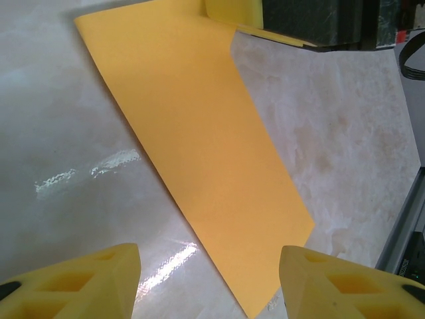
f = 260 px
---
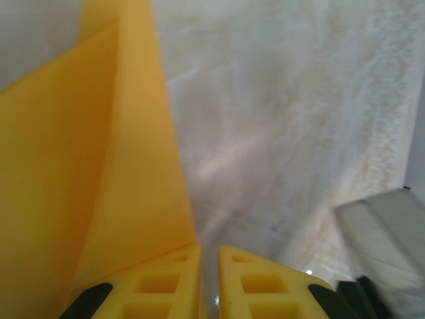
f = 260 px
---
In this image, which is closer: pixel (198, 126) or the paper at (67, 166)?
the paper at (67, 166)
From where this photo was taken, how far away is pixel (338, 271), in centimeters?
27.3 cm
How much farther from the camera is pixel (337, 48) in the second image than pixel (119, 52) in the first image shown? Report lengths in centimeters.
3.3 cm
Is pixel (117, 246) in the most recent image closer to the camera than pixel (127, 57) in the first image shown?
yes
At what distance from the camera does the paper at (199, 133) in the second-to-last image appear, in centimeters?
15.4 cm
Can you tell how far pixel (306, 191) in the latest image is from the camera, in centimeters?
17.0 cm
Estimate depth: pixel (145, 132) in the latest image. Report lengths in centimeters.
7.4 cm
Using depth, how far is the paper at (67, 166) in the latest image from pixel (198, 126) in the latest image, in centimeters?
4.4 cm
